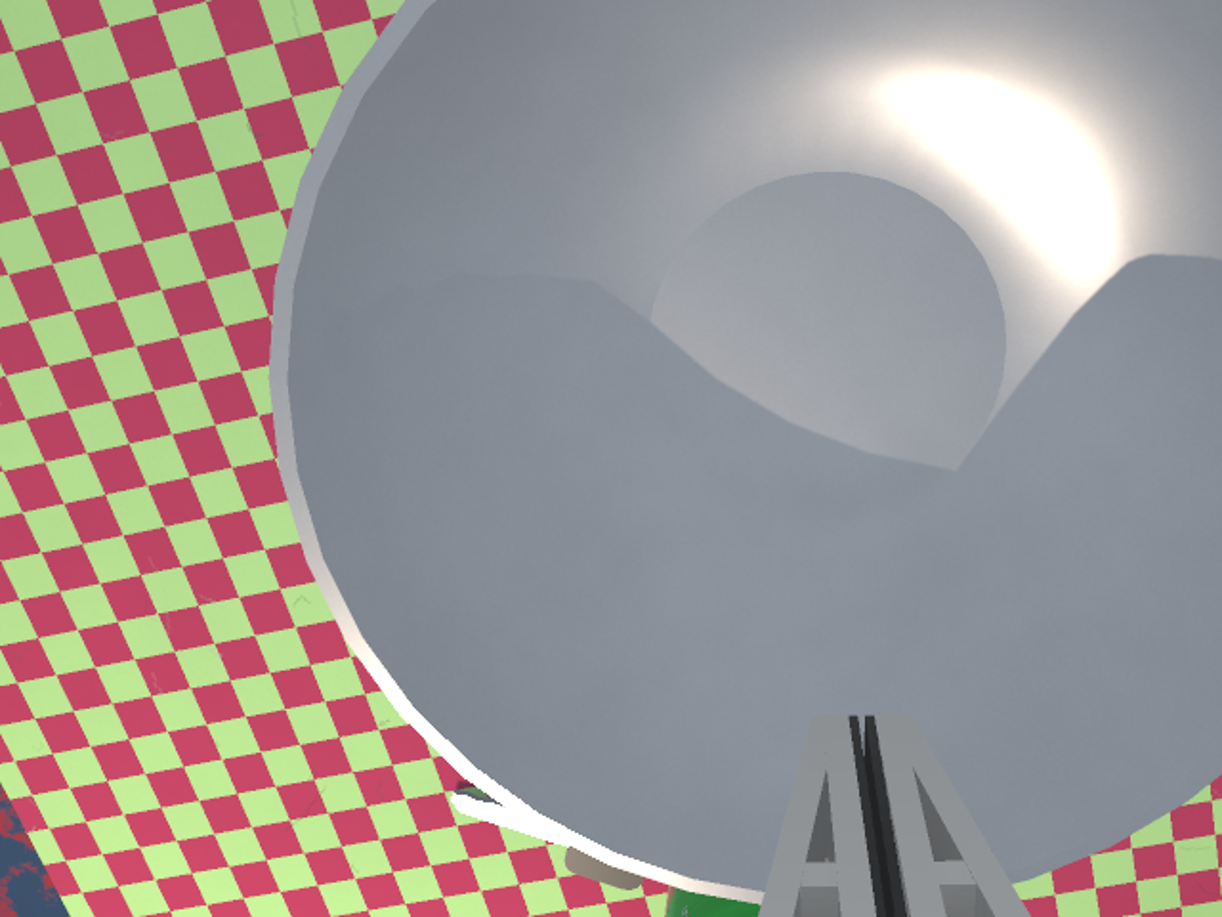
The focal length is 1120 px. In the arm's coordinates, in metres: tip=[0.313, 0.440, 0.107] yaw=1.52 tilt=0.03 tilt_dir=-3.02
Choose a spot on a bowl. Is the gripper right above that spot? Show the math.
Bowl: at (850, 398)
Where the gripper would land: (817, 434)
Gap right in the image: about 0.008 m
Gap up in the image: about 0.008 m
Image right, in the arm's axes = (cos(yaw), sin(yaw)) = (cos(1.52), sin(1.52)) = (0.051, 0.999)
Image up, in the arm's axes = (-sin(yaw), cos(yaw)) = (-0.999, 0.051)
Move = gap right * image right + gap up * image up = 0.008 * (0.051, 0.999) + 0.008 * (-0.999, 0.051) = (-0.008, 0.008) m
Target = tip + move = (0.313, 0.440) + (-0.008, 0.008) = (0.305, 0.448) m
Distance to move = sqrt((-0.008)^2 + 0.008^2) = 0.011 m
Lined up (within 0.02 m)? 0.011 < 0.02, so yes
